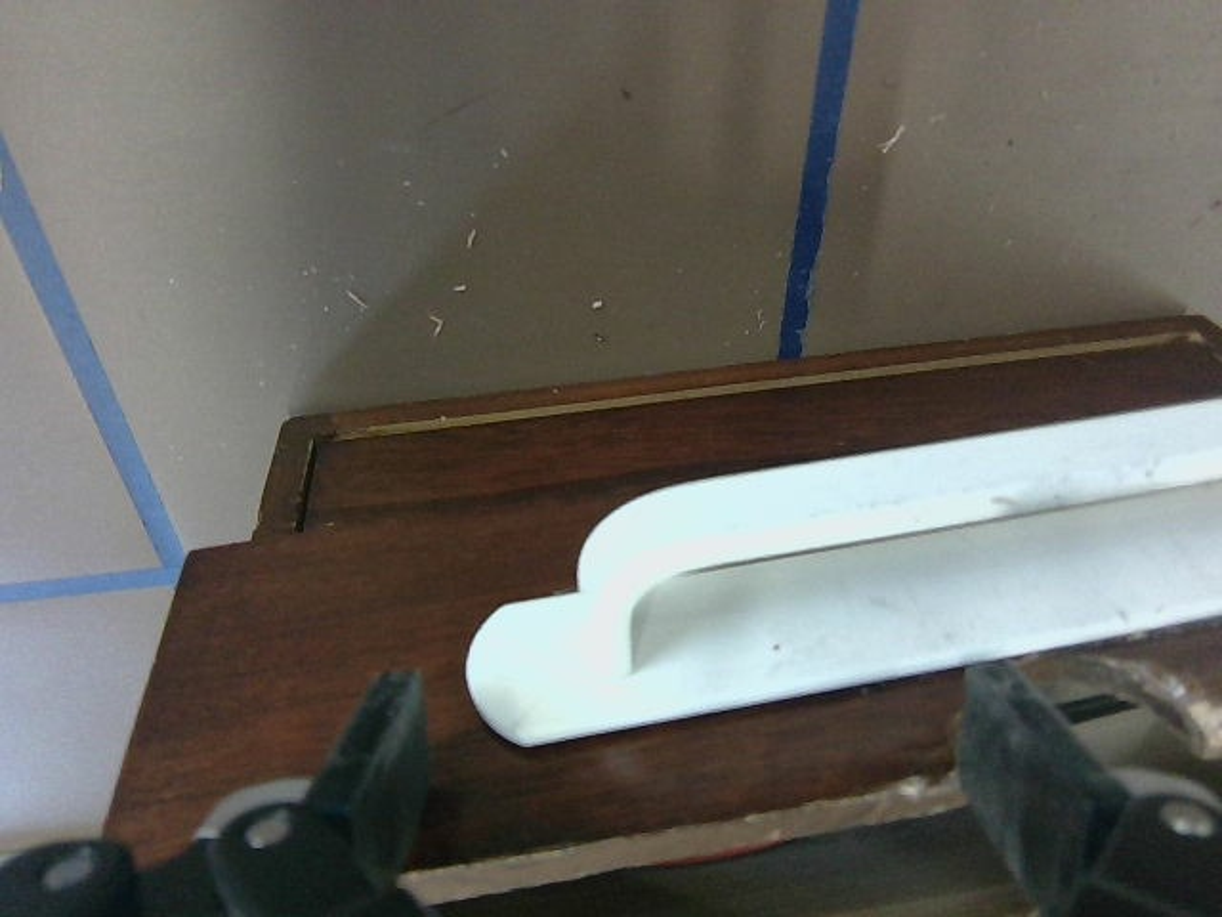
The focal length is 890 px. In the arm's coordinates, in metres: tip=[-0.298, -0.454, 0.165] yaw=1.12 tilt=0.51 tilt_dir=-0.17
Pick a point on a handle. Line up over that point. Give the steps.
Handle: pixel (860, 575)
Spot straight below the gripper: (587, 244)
Error right in the image ~ 0.044 m
Error up in the image ~ -0.012 m
Image right, in the arm's axes = (cos(yaw), sin(yaw)) = (cos(1.12), sin(1.12)) = (0.436, 0.900)
Image up, in the arm's axes = (-sin(yaw), cos(yaw)) = (-0.900, 0.436)
Move = error right * image right + error up * image up = 0.044 * (0.436, 0.900) + (-0.012) * (-0.900, 0.436) = (0.030, 0.034) m
Target = tip + move = (-0.298, -0.454) + (0.030, 0.034) = (-0.268, -0.420) m
Distance to move = sqrt(0.030**2 + 0.034**2) = 0.045 m
Lined up before moving (within 0.02 m)? 0.045 >= 0.02, so no
